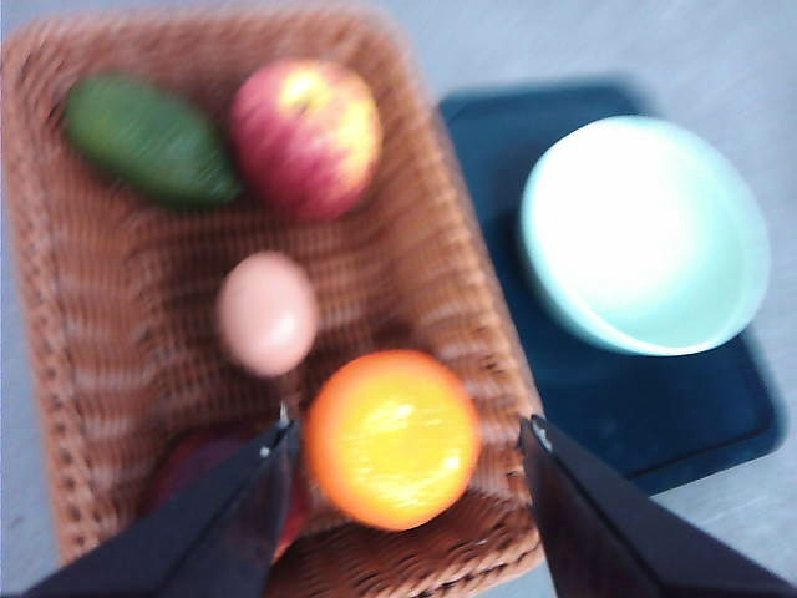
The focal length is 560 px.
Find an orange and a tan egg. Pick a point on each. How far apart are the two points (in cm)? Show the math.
Orange: pixel (391, 432), depth ≈ 23.8 cm
Tan egg: pixel (267, 298), depth ≈ 26.0 cm
Difference across the image ≈ 8.1 cm
Depth difference = 26.0 - 23.8 = 2.2 cm
Distance = √(difference across the image² + depth difference²) = √(8.1² + 2.2²) = 8.4 cm
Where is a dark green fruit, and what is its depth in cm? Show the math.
Pixel: (145, 136)
Opposite edges: (130, 183), (179, 98)
Size in pixels = √((179 - 130)² + (183 - 98)²) = 98 px
True size ≈ 4.6 cm
Depth = focal length × true size / size in pixels = 560 × 4.6 / 98 = 26.3 cm
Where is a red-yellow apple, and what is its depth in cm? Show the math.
Pixel: (305, 115)
Opposite edges: (306, 60), (306, 218)
Size in pixels = 218 - 60 = 158 px
True size ≈ 7.6 cm
Depth = focal length × true size / size in pixels = 560 × 7.6 / 158 = 26.9 cm
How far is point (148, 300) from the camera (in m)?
0.287
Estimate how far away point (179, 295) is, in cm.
29.2
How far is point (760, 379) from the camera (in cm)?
36.8
